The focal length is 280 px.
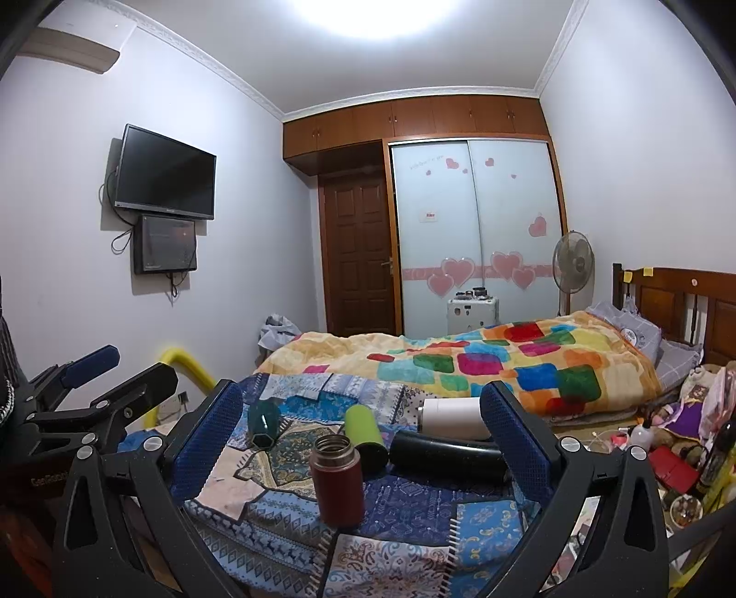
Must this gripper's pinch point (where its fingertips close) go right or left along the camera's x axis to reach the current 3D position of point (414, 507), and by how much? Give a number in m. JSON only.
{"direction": "right", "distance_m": 0.074}

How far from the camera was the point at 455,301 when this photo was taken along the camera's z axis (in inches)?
78.09

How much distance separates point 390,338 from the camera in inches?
54.62

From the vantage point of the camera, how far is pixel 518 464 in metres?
0.077

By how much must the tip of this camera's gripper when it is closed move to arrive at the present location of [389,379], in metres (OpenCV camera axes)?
(0.087, 0.187, 0.703)

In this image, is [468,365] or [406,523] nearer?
[406,523]

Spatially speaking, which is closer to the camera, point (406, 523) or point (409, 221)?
point (406, 523)

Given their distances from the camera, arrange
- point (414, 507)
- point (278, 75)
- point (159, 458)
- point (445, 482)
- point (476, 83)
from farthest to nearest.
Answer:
point (476, 83)
point (278, 75)
point (445, 482)
point (414, 507)
point (159, 458)

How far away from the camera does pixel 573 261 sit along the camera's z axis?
1505 mm

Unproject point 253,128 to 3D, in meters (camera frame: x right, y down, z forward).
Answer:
(-0.920, -1.531, 1.991)

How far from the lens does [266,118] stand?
2.153m

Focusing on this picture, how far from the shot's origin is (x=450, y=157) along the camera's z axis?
2.146 metres

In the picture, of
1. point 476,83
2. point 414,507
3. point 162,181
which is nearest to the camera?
point 414,507

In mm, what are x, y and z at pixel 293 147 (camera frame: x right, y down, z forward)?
(-667, -1570, 2479)

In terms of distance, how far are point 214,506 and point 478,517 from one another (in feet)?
1.207

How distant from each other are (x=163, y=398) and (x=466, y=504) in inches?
15.20

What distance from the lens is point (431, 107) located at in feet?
6.824

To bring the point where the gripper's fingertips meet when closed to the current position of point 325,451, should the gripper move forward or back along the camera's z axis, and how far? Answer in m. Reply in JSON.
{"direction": "forward", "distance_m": 0.158}

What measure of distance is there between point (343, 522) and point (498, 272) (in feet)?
7.467

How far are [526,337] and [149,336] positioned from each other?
1.799 metres

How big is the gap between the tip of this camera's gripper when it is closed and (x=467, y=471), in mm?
332

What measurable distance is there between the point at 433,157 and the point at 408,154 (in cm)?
22.8

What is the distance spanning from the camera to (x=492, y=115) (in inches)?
76.43

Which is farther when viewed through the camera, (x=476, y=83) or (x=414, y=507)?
(x=476, y=83)

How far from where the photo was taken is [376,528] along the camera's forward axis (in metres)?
0.277

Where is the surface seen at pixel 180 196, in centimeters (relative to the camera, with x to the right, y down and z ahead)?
(-98.8, -59.7, 125.7)

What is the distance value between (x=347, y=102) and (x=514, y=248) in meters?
2.053
